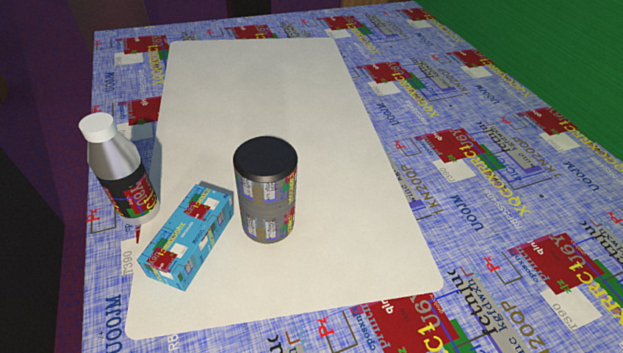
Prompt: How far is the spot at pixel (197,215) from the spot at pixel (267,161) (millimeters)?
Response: 115 millimeters

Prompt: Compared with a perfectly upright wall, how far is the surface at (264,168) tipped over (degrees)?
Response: 90°

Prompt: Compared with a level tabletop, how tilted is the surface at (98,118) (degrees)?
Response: 0°

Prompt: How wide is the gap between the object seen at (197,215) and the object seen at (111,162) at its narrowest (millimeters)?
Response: 40 millimeters

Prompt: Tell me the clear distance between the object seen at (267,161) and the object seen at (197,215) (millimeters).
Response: 13 millimeters

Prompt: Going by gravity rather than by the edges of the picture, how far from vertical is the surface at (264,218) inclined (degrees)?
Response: 0°

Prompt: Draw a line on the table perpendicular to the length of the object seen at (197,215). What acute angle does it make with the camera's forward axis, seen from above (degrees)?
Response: 70°

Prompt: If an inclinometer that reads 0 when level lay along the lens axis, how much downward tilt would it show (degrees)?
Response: 48°

